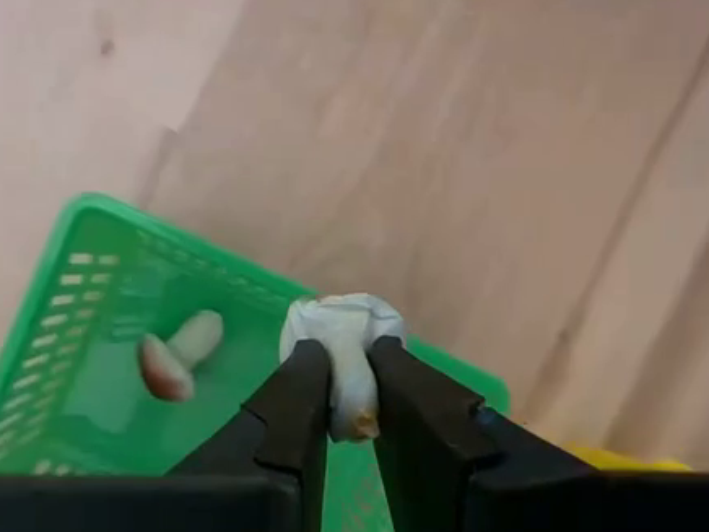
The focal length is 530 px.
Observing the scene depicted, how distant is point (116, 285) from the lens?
191 millimetres

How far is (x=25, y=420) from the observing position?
16.0 cm

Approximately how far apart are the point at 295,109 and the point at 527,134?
10.2 centimetres

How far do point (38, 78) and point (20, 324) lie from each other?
0.099 meters

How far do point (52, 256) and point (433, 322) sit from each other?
15.3 cm

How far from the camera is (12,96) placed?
0.585 feet

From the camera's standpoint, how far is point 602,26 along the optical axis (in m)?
0.245

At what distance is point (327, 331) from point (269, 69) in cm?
13.6

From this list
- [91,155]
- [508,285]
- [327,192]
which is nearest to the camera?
[91,155]

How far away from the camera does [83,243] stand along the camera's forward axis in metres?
0.147

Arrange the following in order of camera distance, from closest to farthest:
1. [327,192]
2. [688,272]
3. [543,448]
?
[543,448], [327,192], [688,272]

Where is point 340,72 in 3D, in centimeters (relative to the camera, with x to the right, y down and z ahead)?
(-0.6, -7.7, 21.3)

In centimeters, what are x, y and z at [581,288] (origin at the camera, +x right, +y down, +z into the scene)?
(10.2, 1.1, 25.2)

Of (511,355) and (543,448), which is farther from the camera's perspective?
(511,355)

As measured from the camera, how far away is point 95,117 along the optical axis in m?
0.187

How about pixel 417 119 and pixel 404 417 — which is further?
pixel 417 119

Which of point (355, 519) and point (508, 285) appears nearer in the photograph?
point (355, 519)

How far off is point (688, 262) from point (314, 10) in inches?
8.19

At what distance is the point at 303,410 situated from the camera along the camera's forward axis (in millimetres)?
73

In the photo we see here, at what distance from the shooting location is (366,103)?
0.217m

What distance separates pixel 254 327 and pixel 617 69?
0.196 m

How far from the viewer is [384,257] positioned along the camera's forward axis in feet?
0.734

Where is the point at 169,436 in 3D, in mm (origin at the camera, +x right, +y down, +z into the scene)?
(-74, 69, 203)
